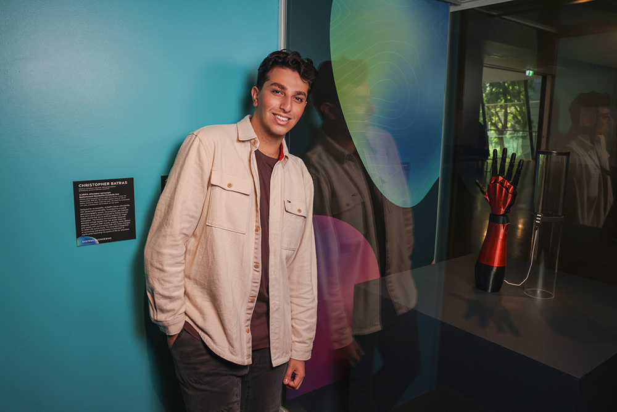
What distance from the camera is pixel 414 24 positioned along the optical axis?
2.21m

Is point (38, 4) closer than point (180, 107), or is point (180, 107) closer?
point (38, 4)

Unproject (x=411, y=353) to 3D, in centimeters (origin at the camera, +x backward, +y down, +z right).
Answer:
(-185, 61, 43)

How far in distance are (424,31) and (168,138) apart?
4.45ft

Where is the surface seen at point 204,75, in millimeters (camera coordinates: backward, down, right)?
(-1910, -560, -447)

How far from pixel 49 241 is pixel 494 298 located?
174cm

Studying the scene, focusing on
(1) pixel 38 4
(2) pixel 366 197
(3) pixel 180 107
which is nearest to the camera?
(1) pixel 38 4

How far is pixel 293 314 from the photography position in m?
1.89

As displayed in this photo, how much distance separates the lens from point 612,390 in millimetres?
1372

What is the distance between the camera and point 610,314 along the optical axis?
1.59 m

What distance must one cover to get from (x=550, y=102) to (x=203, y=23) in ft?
4.76

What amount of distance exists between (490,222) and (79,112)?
1.66 metres

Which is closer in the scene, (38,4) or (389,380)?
(38,4)

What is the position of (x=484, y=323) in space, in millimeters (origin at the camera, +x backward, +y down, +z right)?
(-1616, 429, 641)

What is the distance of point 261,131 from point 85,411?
1329 mm

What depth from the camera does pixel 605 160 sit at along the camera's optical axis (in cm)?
161

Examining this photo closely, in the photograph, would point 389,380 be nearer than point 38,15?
No

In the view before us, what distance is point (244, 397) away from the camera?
5.85 ft

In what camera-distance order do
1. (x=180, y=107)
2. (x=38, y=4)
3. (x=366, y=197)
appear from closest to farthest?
(x=38, y=4), (x=180, y=107), (x=366, y=197)

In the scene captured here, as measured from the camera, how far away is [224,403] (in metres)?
1.65

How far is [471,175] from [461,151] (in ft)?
0.44

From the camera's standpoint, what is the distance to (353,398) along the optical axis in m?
2.13

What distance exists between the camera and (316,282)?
201 cm
